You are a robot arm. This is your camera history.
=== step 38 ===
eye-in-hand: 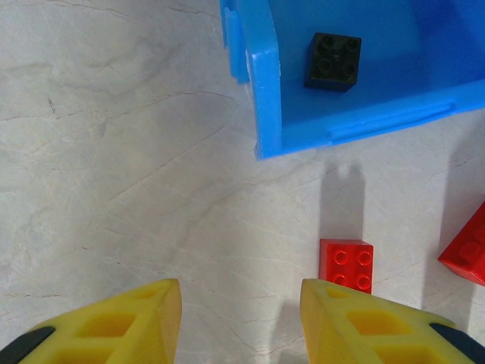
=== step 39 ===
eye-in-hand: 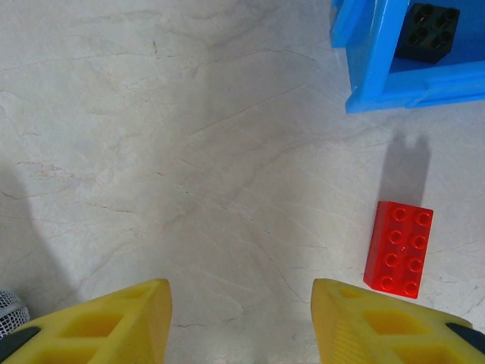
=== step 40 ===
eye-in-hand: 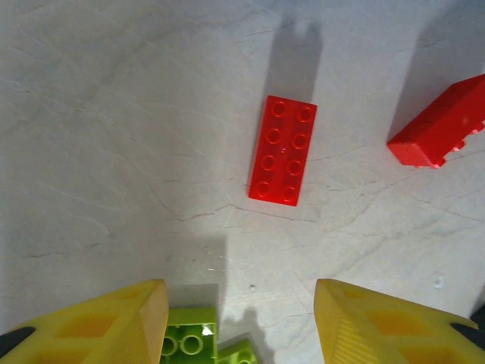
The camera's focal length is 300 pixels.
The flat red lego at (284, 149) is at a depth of 0.178 m.
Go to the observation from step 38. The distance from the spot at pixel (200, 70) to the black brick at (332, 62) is 0.093 m.
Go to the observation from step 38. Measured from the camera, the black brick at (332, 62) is 0.199 m away.
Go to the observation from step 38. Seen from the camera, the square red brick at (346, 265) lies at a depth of 0.199 m.
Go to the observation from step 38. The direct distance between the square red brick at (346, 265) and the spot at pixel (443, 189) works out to 0.097 m.
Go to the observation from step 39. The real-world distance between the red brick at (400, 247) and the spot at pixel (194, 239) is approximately 0.151 m.
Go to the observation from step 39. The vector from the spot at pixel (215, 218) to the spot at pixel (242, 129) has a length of 0.074 m.
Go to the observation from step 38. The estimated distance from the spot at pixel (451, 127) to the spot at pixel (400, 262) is 0.108 m.
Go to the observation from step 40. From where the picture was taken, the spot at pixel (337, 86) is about 0.198 m away.
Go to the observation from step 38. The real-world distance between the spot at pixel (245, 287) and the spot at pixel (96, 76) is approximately 0.190 m.
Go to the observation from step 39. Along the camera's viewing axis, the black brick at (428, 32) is 0.209 m out.
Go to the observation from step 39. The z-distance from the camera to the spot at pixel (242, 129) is 0.240 m.
